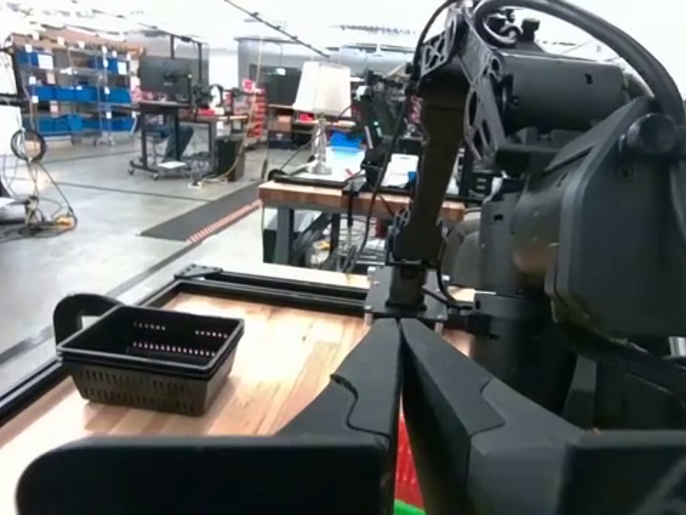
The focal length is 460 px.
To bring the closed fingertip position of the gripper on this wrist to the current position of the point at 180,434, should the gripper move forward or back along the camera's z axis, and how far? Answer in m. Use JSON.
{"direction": "forward", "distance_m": 0.342}

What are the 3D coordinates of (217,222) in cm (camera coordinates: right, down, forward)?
(-105.7, -29.8, 398.3)

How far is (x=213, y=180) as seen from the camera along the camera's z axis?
5343 mm

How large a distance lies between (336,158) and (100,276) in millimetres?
1640

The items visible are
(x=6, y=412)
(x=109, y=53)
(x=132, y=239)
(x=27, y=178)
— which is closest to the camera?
(x=6, y=412)

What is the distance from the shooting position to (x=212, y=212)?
425.6cm

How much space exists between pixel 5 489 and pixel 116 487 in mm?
458

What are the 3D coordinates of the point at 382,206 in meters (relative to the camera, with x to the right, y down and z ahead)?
(0.132, -0.169, 1.539)

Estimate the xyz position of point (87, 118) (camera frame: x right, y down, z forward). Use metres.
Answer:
(-2.780, -1.523, 5.144)

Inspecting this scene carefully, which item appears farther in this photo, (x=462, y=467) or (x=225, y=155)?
(x=225, y=155)

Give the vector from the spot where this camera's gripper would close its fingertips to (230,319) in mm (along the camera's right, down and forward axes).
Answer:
(-144, 52, 435)

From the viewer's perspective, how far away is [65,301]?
61.2 cm

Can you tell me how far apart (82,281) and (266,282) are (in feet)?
7.774

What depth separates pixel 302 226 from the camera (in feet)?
6.780

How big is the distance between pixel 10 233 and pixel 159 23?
2.689 meters

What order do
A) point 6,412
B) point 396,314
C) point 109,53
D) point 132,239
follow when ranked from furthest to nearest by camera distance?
1. point 109,53
2. point 132,239
3. point 396,314
4. point 6,412

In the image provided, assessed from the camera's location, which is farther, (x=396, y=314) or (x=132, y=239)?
(x=132, y=239)

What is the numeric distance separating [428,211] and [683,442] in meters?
0.604

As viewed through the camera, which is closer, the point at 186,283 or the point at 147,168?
the point at 186,283

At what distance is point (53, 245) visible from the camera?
10.625ft

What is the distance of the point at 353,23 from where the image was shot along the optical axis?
14.600 feet

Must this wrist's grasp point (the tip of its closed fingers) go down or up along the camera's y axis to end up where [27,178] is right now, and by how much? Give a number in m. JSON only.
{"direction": "up", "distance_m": 0.688}

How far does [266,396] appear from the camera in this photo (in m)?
0.514

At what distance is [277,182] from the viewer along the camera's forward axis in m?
1.817

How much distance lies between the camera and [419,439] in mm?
84

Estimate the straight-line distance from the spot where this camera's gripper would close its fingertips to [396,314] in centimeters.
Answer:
58.5

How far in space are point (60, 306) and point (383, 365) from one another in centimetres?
65.3
